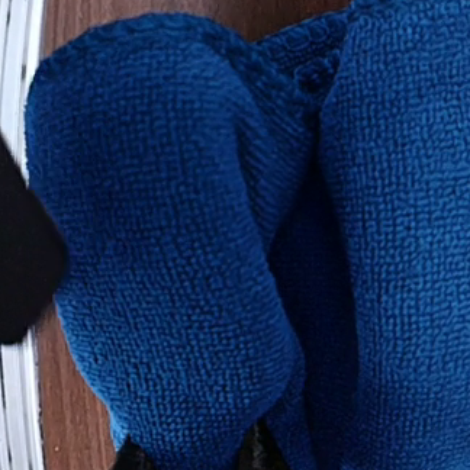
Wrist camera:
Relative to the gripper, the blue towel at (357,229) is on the right.
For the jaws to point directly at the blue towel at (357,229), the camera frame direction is up.
